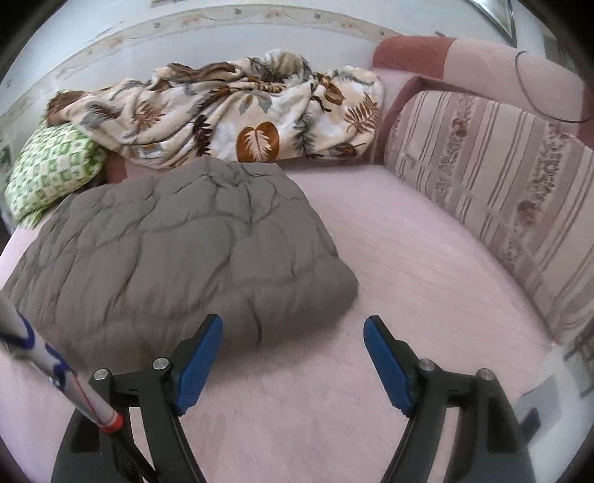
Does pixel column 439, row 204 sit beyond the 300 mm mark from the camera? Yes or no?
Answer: yes
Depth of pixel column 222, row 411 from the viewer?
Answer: 176 mm
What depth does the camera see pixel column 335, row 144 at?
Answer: 551 mm
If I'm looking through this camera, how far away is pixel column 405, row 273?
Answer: 327 mm
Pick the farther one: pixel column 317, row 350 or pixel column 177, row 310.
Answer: pixel column 317, row 350
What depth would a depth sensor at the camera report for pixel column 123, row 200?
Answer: 248 mm
